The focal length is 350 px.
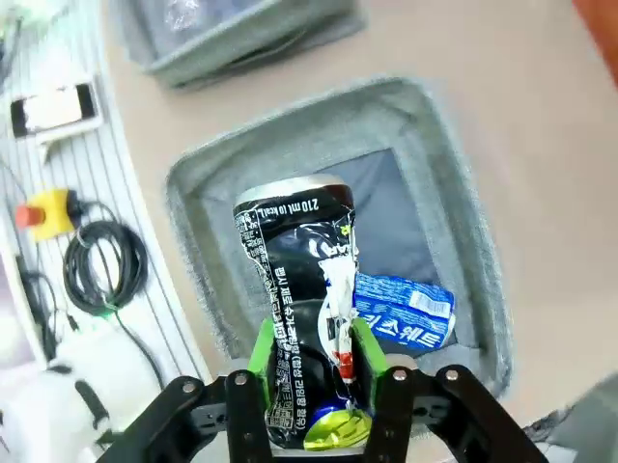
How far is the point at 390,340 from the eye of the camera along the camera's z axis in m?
0.289

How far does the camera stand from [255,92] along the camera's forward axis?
1.061 feet

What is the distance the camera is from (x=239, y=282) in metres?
0.324

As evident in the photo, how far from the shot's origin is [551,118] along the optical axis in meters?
0.300

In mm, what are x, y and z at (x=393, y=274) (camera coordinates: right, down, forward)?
(79, 34, 318)

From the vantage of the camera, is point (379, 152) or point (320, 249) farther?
point (379, 152)

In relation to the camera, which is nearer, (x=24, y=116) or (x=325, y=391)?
(x=325, y=391)

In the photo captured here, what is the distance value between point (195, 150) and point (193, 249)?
0.251 ft

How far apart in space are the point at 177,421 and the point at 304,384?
5.0 cm

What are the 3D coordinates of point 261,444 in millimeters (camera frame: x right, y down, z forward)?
(-12, 51, 76)

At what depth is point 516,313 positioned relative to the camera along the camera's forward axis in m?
0.317

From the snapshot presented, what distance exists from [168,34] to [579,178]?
0.483m

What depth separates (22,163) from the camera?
48.8 cm

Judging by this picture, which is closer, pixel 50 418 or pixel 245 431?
pixel 245 431

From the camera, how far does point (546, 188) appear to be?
0.306 metres

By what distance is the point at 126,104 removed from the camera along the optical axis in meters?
0.332

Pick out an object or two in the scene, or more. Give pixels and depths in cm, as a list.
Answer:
- dented silver-and-black can (300, 319): 12.2 cm

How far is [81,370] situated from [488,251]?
0.469 meters
